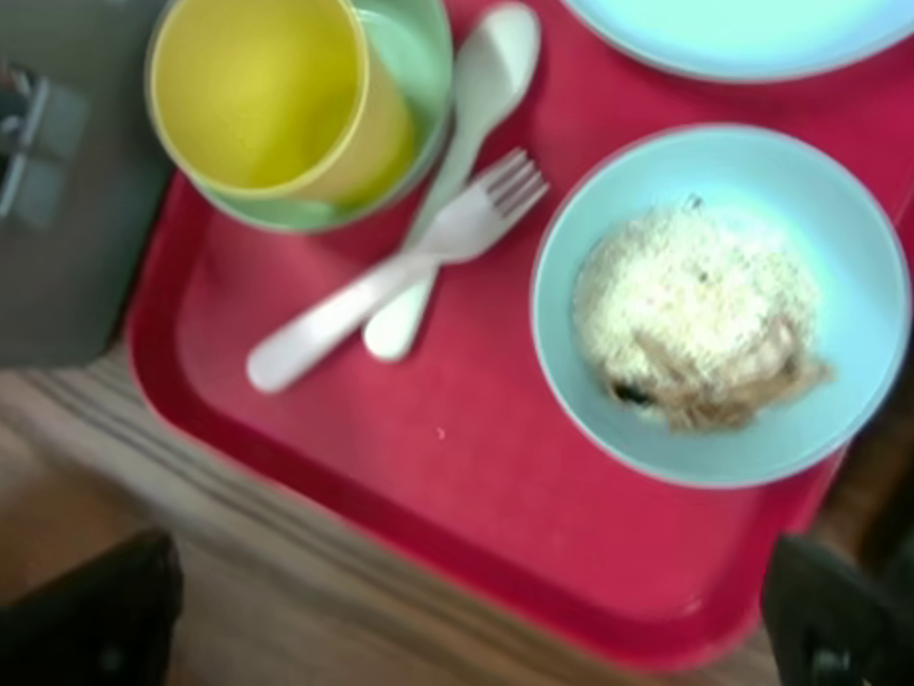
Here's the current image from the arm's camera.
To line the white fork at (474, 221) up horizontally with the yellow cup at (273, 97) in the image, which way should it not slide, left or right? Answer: right
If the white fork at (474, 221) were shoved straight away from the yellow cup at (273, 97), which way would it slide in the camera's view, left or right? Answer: right
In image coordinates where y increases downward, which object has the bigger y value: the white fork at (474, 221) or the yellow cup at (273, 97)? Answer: the white fork
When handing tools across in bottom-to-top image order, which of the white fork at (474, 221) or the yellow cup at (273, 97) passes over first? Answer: the white fork
